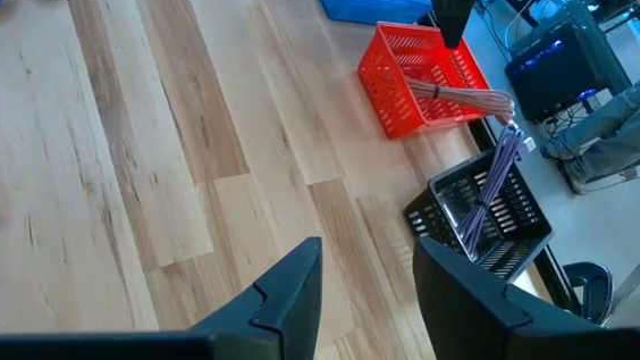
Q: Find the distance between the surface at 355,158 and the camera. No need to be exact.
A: 347 millimetres
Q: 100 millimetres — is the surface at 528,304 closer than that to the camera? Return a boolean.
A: true
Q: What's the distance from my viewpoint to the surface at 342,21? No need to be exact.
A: 420 millimetres
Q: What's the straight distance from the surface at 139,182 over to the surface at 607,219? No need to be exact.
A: 3387 millimetres
